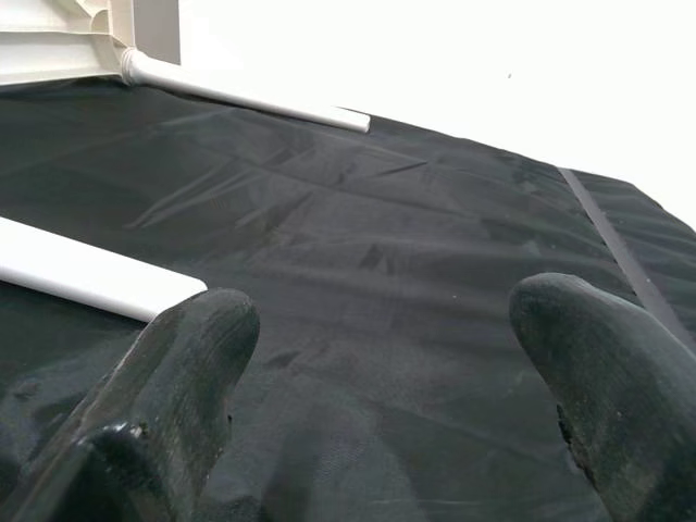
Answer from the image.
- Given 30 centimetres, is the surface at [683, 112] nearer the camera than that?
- No
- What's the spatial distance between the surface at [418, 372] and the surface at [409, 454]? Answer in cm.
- I get 4.3 centimetres.
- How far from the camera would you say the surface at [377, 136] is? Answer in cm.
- Maybe 60.8 centimetres.
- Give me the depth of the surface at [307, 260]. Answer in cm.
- Somewhere near 26.2 centimetres.
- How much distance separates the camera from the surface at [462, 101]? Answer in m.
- 0.647 metres.
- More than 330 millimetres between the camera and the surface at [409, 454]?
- No
